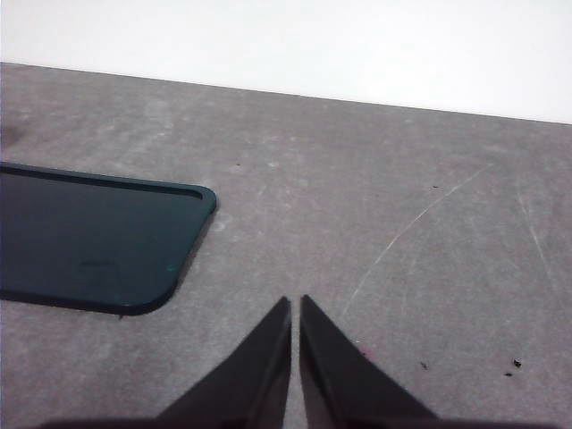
How far away does the spot at x=46, y=167 sit from the point where this was shot in millimetres?
Answer:
418 mm
Distance of the spot at x=382, y=118 from the lens in millimetres?
Answer:
638 mm
How much distance lies between the spot at x=470, y=153 and the spot at x=410, y=407, point to point in millimetres?
Answer:
538 mm
Does the spot at x=470, y=153 sit beyond the 200 mm mark from the camera? True or false?
Answer:
True
What's the additional depth of the spot at x=272, y=62 compared with the spot at x=362, y=133 in millimetres?
Answer:
90 mm
